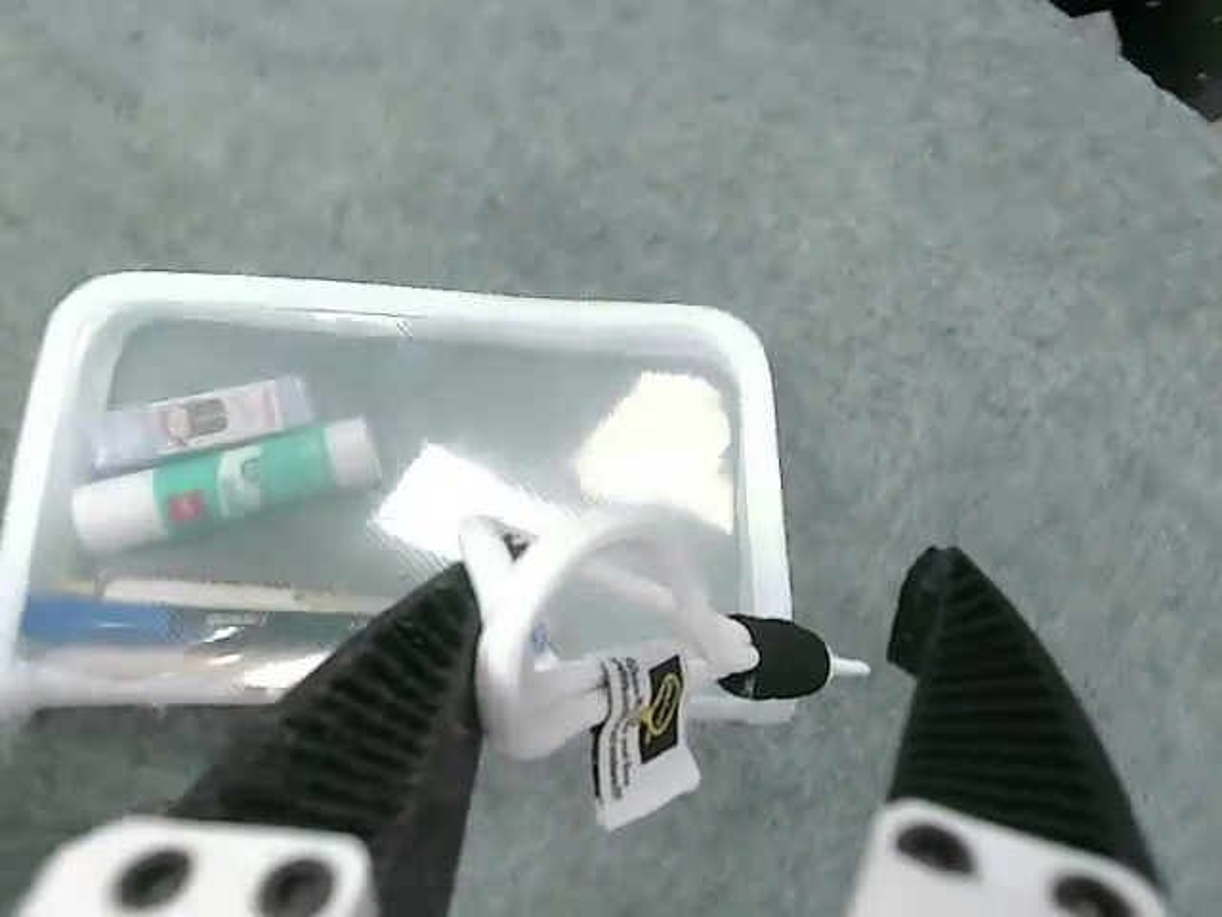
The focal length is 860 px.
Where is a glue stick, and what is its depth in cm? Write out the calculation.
Location: (155, 505)
Edges: (216, 452), (233, 519)
Size in the image = √((233 - 216)² + (519 - 452)²) = 69 px
Actual size ≈ 2.0 cm
Distance = focal length × actual size / size in the image = 860 × 2.0 / 69 = 24.9 cm
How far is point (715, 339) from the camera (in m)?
0.298
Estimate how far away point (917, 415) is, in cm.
31.3
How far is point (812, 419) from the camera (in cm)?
30.3
